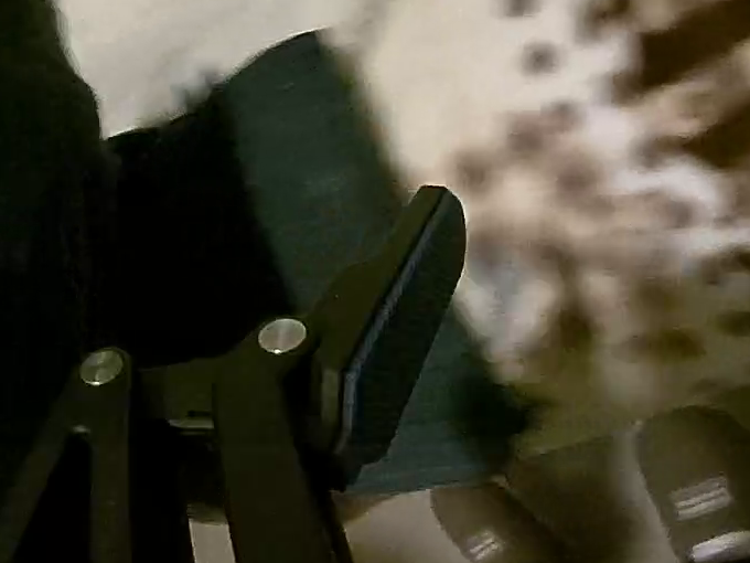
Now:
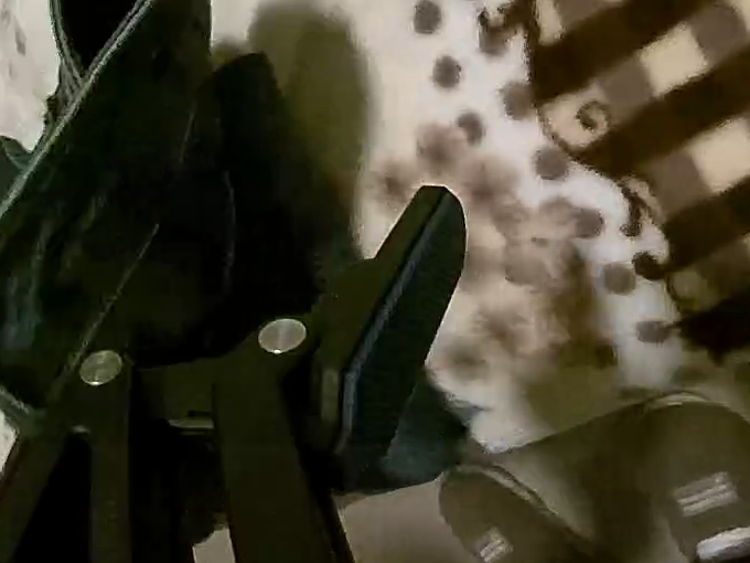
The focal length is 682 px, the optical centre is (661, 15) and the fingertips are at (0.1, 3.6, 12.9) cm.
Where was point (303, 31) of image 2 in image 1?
[381, 8]
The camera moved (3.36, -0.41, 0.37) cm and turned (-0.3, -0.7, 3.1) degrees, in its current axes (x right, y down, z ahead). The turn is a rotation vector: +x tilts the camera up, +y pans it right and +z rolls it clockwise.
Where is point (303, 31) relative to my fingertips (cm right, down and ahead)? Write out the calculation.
Match in image 1: (381, 8)
Lens distortion: too large to triangulate
Depth by eye ≈ 22.1 cm
Right of the camera ≈ -12.9 cm
Down from the camera ≈ 0.6 cm
Offset = (right, down, depth) − fingertips = (-12.9, 0.6, 22.1) − (0.1, 3.6, 12.9) = (-13.0, -3.0, 9.2) cm
Would closing now pinch that exact spot? no
